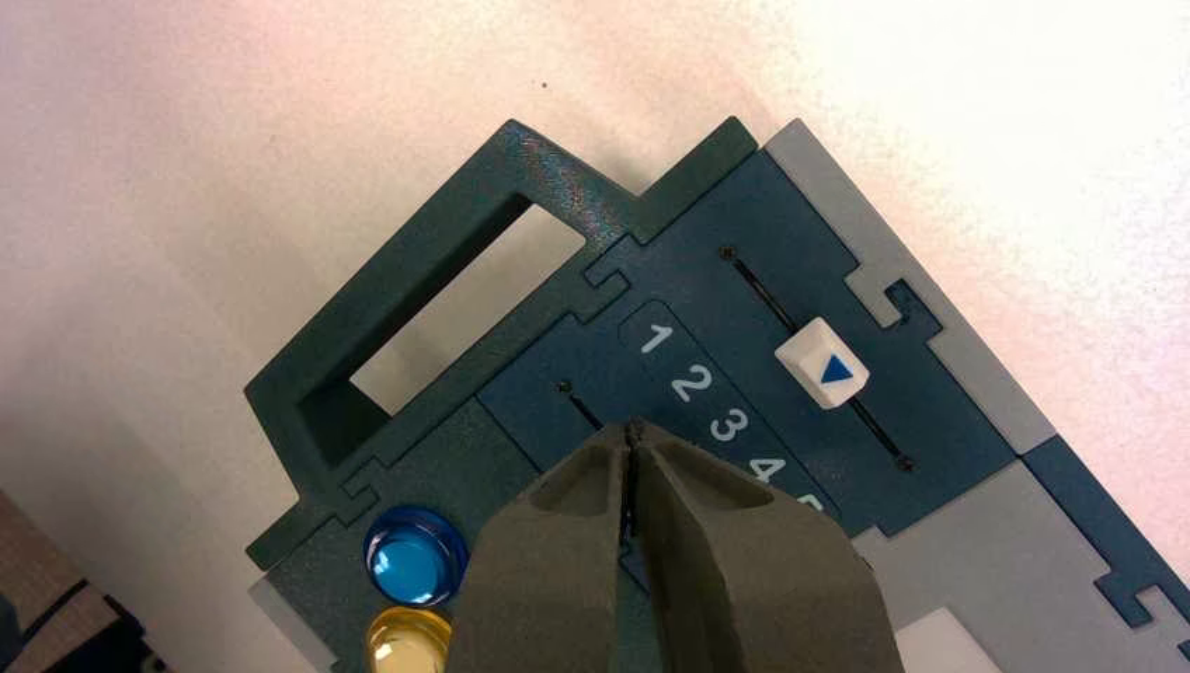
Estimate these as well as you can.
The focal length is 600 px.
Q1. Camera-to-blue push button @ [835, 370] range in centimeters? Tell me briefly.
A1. Looks like 13.6 cm.

